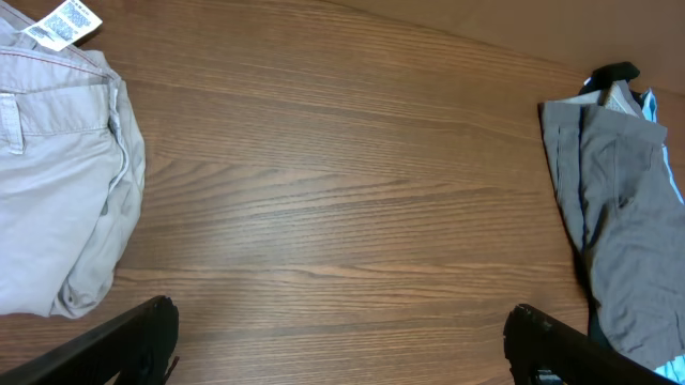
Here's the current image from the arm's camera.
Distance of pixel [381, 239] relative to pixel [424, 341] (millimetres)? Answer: About 153 mm.
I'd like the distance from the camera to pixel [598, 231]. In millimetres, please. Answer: About 579 mm.
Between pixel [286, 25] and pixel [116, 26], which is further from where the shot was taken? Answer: Pixel [286, 25].
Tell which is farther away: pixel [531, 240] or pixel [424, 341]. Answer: Pixel [531, 240].
